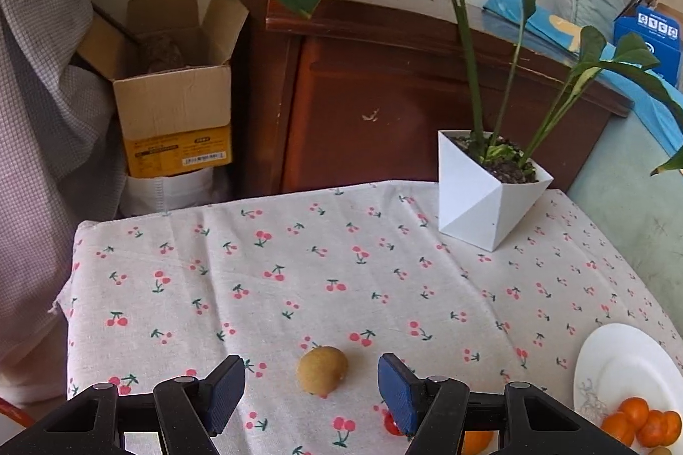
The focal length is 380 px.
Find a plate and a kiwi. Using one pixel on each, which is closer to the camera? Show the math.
Plate: at (619, 364), depth ≈ 24.7 cm
Kiwi: at (322, 368), depth ≈ 19.8 cm
Depths: 19.8 < 24.7
Closer to the camera: kiwi
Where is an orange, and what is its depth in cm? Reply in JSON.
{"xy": [617, 425], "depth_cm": 18.5}
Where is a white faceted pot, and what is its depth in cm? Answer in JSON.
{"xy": [480, 210], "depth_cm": 28.7}
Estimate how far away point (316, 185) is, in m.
0.333
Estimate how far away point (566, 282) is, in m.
0.317
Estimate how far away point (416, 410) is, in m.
0.100
